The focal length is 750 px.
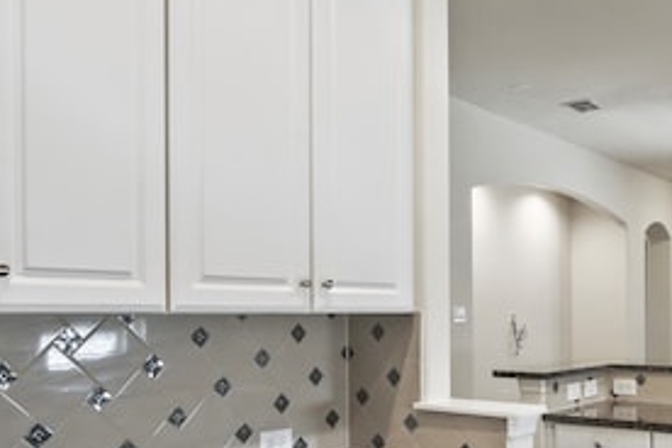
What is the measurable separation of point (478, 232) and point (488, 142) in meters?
1.09

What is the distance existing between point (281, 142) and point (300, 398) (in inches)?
33.8

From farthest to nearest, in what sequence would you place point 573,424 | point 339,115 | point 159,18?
1. point 573,424
2. point 339,115
3. point 159,18

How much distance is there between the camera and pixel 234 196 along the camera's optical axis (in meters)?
1.91

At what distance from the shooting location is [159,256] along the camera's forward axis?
175 cm

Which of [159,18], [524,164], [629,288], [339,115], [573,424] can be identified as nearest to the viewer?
[159,18]

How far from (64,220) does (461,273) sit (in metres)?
3.59

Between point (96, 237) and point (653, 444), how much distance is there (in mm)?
2374

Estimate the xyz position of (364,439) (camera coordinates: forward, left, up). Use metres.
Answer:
(2.46, -0.10, -0.72)

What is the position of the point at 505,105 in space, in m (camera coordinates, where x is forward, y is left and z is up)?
(5.18, -1.19, 0.82)

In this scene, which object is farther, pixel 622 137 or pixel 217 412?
pixel 622 137

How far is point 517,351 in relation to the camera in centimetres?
639

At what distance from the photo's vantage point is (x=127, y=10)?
175 centimetres

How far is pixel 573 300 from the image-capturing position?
7.15m

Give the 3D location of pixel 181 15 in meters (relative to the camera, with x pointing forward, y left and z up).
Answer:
(1.84, 0.34, 0.47)

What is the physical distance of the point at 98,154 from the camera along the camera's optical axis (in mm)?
1673

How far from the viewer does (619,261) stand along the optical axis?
271 inches

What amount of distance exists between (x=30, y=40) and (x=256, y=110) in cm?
55

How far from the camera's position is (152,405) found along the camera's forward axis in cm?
207

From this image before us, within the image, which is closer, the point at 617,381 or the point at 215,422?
the point at 215,422

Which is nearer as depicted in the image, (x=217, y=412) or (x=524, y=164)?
(x=217, y=412)

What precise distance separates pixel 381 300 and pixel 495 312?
4.20 metres

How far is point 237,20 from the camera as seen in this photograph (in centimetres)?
195
